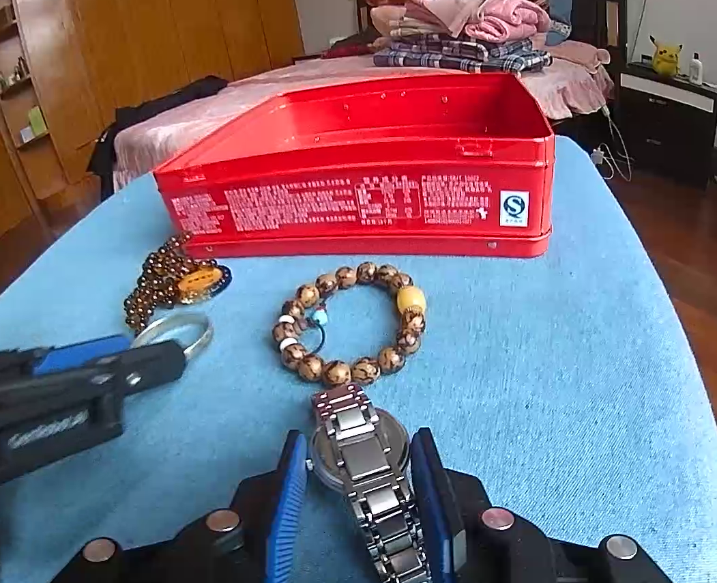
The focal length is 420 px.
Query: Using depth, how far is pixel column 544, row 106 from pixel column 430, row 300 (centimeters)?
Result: I'd say 142.3cm.
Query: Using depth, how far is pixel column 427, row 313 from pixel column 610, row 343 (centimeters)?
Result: I'd say 8.6cm.
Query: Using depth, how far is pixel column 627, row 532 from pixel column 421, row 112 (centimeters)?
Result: I'd say 39.2cm.
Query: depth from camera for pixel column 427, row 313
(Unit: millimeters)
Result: Roughly 195mm from the viewpoint.
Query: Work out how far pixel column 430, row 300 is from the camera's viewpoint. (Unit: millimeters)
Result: About 202mm from the camera.
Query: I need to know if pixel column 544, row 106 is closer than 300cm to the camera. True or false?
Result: True.
